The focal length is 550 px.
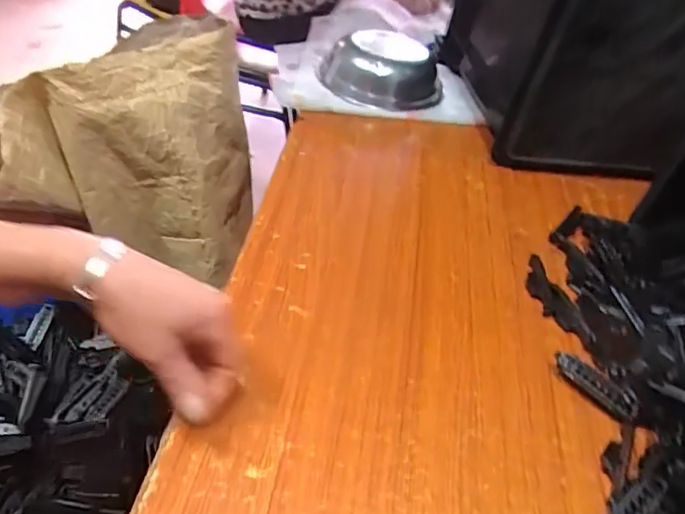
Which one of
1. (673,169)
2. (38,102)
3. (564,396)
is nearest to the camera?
(564,396)

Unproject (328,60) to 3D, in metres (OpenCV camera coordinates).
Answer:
(-0.021, -0.294, 0.818)

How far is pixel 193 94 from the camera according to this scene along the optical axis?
0.71 meters

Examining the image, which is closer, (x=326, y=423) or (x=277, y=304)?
(x=326, y=423)

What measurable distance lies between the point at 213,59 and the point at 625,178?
568 mm

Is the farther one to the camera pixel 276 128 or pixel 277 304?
pixel 276 128

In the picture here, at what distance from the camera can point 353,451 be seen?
424mm

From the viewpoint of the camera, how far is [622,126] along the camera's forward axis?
64.1 centimetres

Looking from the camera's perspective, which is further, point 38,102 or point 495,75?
point 495,75

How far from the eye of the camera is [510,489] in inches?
16.47

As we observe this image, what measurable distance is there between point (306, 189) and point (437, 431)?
31.0cm

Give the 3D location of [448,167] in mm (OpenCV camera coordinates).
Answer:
(140, -118, 719)

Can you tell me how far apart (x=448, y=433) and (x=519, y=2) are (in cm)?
60.8

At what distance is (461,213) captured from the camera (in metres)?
0.63

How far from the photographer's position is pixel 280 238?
22.34 inches

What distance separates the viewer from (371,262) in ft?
1.90

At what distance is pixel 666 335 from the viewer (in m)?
0.53

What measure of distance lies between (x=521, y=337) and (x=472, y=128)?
1.154 ft

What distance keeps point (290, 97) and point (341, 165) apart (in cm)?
13.8

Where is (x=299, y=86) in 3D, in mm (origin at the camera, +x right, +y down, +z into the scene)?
(-62, -246, 788)

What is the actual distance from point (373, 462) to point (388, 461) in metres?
0.01

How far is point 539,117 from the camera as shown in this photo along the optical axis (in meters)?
0.66

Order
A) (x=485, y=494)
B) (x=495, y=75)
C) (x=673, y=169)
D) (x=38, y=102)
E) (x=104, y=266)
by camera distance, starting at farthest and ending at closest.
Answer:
(x=495, y=75) → (x=38, y=102) → (x=673, y=169) → (x=485, y=494) → (x=104, y=266)
